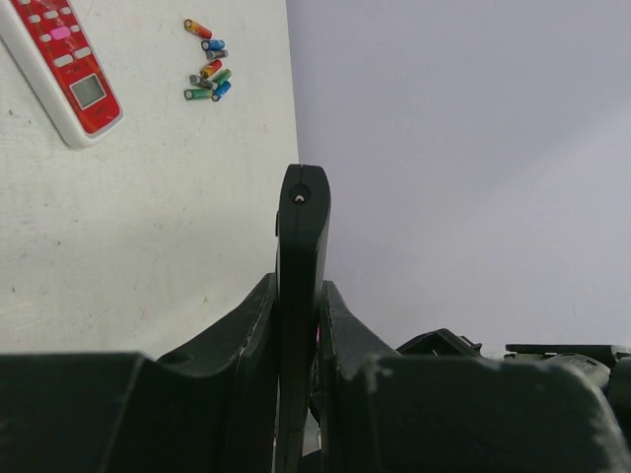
> What's the camera's distance to the spot at (612, 193)?
A: 714 millimeters
B: 371 millimeters
A
> Is the spot at (86, 304) more remote from the camera than the spot at (175, 153)?
A: Yes
B: No
B
> What's the depth to the spot at (406, 33)?
A: 1140 millimeters
B: 748 millimeters
B
